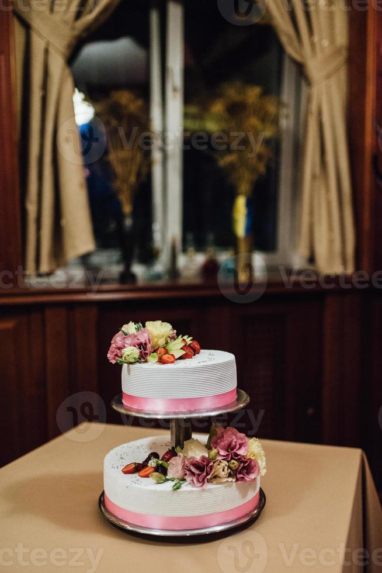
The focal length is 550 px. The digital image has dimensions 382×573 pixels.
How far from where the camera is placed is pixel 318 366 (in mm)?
2557

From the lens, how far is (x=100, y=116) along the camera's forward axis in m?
2.45

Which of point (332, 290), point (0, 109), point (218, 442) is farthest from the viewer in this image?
point (332, 290)

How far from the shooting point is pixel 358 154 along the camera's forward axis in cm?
254

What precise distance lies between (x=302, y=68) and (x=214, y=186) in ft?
2.26

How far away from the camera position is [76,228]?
224 cm

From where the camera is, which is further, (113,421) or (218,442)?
(113,421)

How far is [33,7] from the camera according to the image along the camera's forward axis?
2123 mm

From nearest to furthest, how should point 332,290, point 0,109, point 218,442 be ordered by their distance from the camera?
point 218,442
point 0,109
point 332,290

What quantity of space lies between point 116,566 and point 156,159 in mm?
2033

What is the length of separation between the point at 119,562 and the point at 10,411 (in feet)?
4.20

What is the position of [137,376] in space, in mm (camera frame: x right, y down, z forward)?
(-102, 171, 1046)

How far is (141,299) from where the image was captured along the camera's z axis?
223 cm

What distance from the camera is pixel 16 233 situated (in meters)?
2.10

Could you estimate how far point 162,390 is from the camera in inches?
40.1

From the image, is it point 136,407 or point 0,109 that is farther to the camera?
point 0,109

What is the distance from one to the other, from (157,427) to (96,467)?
1029 millimetres

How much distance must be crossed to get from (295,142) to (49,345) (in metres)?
1.65

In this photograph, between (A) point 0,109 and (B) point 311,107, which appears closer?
(A) point 0,109

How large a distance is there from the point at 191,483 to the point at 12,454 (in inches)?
51.9

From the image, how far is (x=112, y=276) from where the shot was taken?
8.46 feet

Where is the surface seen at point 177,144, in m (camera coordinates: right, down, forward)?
(-0.06, -0.69, 2.69)

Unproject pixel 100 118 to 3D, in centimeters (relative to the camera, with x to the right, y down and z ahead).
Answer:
(-41, -75, 247)
